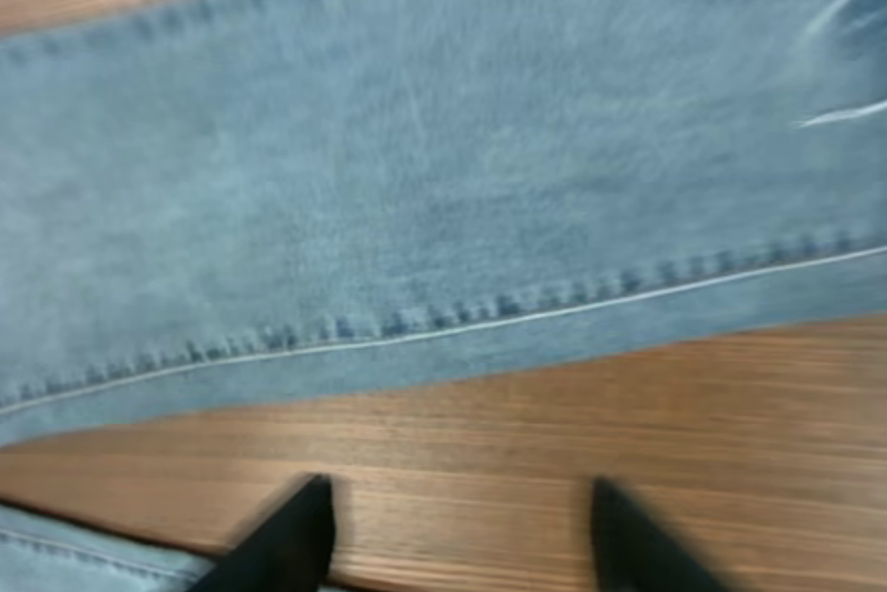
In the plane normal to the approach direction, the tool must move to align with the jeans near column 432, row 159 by 0.012 m to the left and 0.015 m up.
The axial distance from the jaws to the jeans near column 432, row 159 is 0.159 m.
